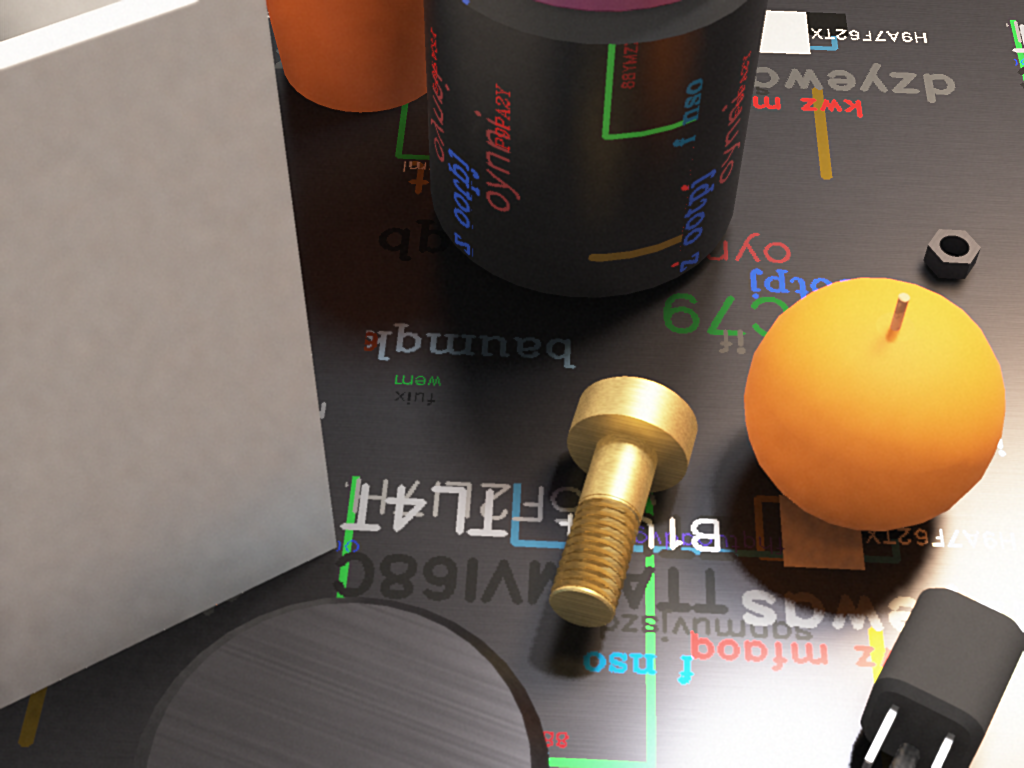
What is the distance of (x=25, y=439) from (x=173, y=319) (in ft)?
0.121

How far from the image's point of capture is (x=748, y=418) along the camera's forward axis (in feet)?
1.291

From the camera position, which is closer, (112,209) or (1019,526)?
(112,209)

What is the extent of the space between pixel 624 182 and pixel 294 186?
0.115 m

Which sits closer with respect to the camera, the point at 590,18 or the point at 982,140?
the point at 590,18

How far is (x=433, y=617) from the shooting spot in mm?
351

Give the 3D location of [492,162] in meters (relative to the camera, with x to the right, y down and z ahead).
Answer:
(-0.005, -0.057, 0.419)

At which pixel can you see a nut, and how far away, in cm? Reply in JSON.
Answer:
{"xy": [955, 246], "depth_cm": 46.5}

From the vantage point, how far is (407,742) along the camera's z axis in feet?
1.085

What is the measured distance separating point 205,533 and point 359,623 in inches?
1.79

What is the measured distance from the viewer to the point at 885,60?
520mm

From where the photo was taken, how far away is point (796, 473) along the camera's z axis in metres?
0.380

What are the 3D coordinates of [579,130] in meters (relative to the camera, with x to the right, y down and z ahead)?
(0.016, -0.062, 0.400)

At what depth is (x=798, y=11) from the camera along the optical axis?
1.755ft

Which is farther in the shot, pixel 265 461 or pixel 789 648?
pixel 789 648

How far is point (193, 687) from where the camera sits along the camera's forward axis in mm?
338

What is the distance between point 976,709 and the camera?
0.344 metres

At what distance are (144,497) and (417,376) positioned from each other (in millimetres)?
106
